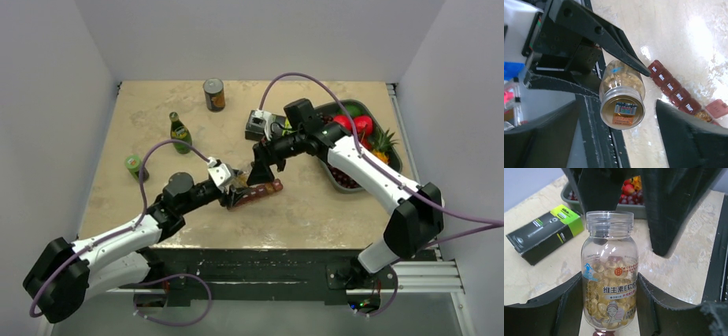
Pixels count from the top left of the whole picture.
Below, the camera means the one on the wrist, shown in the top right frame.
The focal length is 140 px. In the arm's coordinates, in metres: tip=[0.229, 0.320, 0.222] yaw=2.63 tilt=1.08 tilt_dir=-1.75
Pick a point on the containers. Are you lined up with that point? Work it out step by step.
Containers: pixel (671, 87)
Going straight down, the gripper lands at: (617, 102)
Offset right in the picture ≈ 0.023 m
Offset up in the picture ≈ 0.031 m
Picture right, in the arm's axes = (cos(yaw), sin(yaw)) = (cos(2.63), sin(2.63)) = (-0.872, 0.490)
Picture up, in the arm's axes = (-sin(yaw), cos(yaw)) = (-0.490, -0.872)
Move = offset right · picture right + offset up · picture up = 0.023 · (-0.872, 0.490) + 0.031 · (-0.490, -0.872) = (-0.035, -0.016) m
New position = tip + move = (0.229, 0.320) + (-0.035, -0.016) = (0.194, 0.304) m
Distance to move = √((-0.035)² + (-0.016)²) = 0.038 m
Lined up (within 0.02 m)? 0.038 ≥ 0.02, so no
